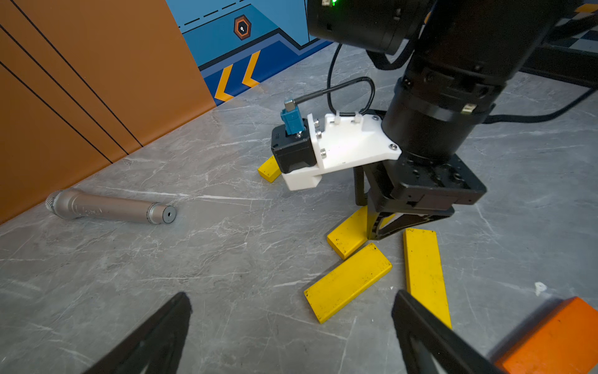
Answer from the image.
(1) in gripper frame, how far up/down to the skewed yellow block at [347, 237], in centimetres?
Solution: down: 7.3 centimetres
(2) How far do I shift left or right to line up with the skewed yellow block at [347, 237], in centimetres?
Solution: right: 6.3 centimetres
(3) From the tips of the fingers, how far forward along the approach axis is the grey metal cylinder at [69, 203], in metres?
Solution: 0.227 metres
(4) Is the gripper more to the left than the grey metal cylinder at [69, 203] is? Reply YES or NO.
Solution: NO
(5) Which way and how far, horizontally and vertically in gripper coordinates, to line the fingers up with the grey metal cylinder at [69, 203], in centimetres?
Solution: left: 36.3 centimetres, down: 9.3 centimetres
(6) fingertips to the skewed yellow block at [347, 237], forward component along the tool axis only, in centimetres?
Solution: 12.7 centimetres
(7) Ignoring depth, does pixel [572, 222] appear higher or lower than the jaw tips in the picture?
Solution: higher
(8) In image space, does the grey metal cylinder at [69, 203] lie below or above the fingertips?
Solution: above
